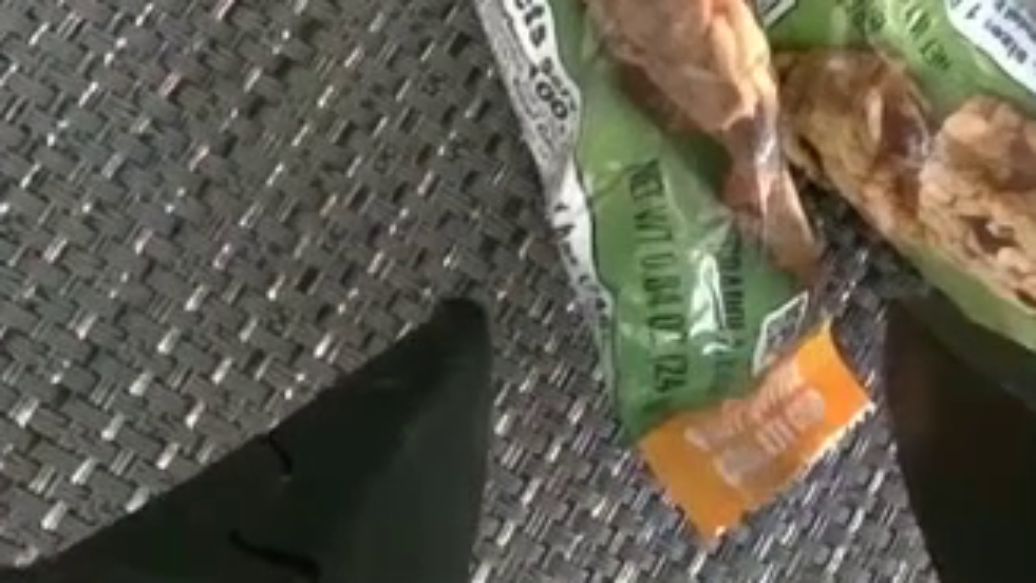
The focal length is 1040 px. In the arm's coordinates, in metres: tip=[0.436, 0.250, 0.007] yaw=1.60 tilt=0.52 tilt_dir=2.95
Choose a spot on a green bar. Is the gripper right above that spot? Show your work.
Green bar: pixel (622, 61)
Going straight down, the gripper lands at: (713, 350)
Offset right in the image ≈ -0.012 m
Offset up in the image ≈ 0.025 m
Image right, in the arm's axes = (cos(yaw), sin(yaw)) = (cos(1.60), sin(1.60)) = (-0.029, 1.000)
Image up, in the arm's axes = (-sin(yaw), cos(yaw)) = (-1.000, -0.029)
Move = offset right · image right + offset up · image up = -0.012 · (-0.029, 1.000) + 0.025 · (-1.000, -0.029) = (-0.025, -0.013) m
Goal = tip + move = (0.436, 0.250) + (-0.025, -0.013) = (0.411, 0.237) m
Distance to move = √((-0.025)² + (-0.013)²) = 0.028 m
Lined up (within 0.02 m)? 0.028 ≥ 0.02, so no
